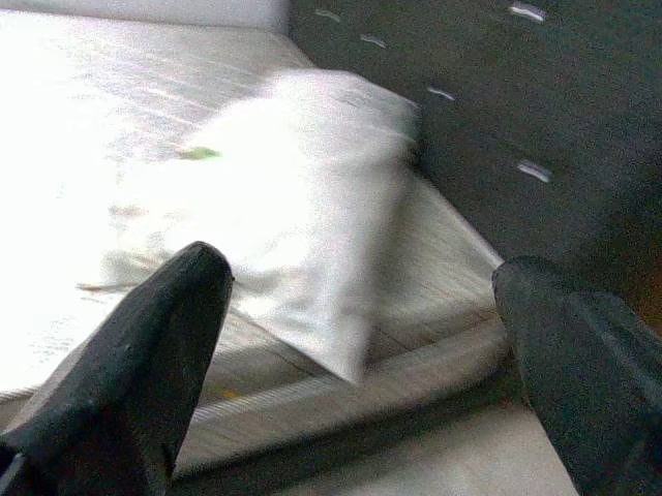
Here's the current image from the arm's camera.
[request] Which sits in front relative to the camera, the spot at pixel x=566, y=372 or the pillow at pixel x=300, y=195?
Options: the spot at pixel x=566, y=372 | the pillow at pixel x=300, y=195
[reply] the spot at pixel x=566, y=372
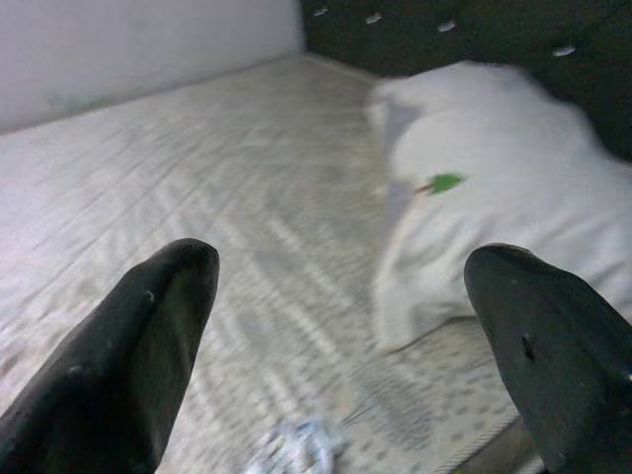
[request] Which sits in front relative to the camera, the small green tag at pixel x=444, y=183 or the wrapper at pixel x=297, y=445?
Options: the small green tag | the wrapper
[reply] the wrapper
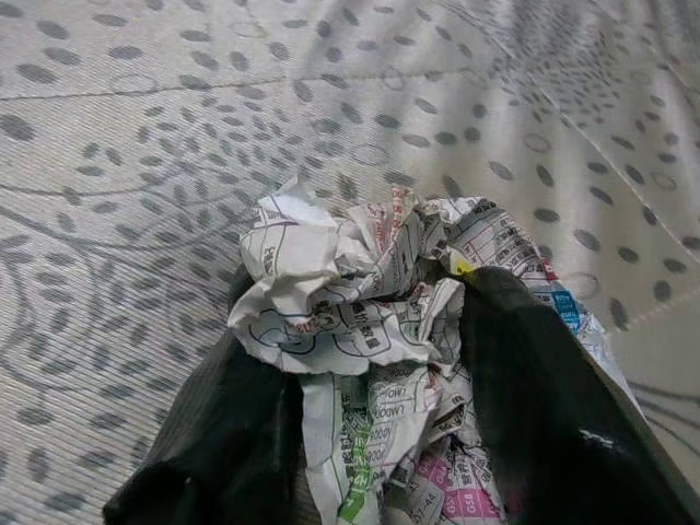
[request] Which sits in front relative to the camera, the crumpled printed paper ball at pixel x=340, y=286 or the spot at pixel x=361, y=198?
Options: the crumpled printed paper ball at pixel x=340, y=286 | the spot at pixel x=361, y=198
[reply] the crumpled printed paper ball at pixel x=340, y=286
